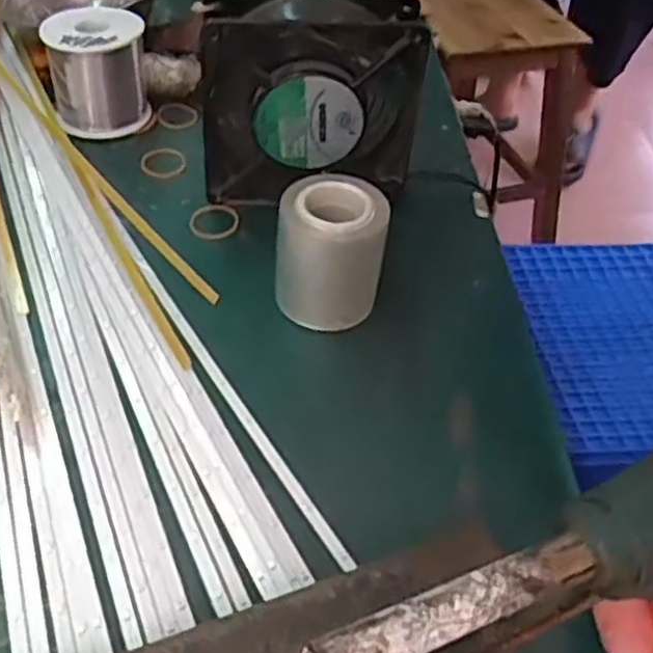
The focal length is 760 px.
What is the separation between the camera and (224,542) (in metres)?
0.313

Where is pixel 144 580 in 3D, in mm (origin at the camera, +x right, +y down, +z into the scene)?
(-71, 98, 298)

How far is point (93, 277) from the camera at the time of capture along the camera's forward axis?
0.407 metres

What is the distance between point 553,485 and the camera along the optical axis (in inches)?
13.20

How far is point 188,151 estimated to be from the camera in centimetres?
49.5

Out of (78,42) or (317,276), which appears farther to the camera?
(78,42)

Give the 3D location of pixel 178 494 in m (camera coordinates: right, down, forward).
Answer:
(-0.063, 0.071, 0.324)

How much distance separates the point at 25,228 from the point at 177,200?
9.3cm

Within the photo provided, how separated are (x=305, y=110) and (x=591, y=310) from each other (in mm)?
823

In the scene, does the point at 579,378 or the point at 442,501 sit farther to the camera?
the point at 579,378

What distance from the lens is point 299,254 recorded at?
370mm

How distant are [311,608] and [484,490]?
0.099 m

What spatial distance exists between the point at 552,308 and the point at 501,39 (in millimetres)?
464

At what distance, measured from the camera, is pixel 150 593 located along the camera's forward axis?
11.60 inches

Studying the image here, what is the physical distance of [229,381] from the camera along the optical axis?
0.368m

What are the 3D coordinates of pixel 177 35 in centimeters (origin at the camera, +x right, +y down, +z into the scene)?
(-12.2, -23.7, 59.9)

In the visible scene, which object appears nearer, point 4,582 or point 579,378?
point 4,582

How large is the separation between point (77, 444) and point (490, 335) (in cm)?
21.6

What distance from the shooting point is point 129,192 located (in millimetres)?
471

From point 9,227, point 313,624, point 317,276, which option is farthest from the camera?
point 9,227

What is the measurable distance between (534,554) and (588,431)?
0.810 m

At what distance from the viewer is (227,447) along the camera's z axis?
342 mm

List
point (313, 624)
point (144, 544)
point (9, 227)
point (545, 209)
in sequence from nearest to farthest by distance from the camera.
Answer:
point (313, 624) → point (144, 544) → point (9, 227) → point (545, 209)
